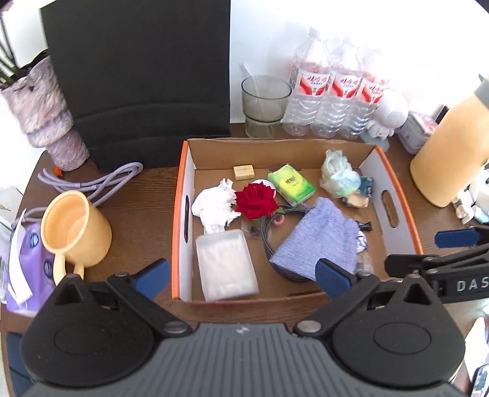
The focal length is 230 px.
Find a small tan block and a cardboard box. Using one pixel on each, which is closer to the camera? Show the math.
Small tan block: at (243, 173), depth ≈ 37.3 cm
Cardboard box: at (183, 213), depth ≈ 28.5 cm
Depths: 28.5 < 37.3
Closer to the camera: cardboard box
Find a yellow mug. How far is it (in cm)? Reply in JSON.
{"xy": [75, 228], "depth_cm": 29.9}
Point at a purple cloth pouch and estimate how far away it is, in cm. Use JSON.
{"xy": [317, 241], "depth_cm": 28.9}
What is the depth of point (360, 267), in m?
0.303
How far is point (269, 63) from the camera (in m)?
0.354
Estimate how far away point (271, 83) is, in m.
0.377
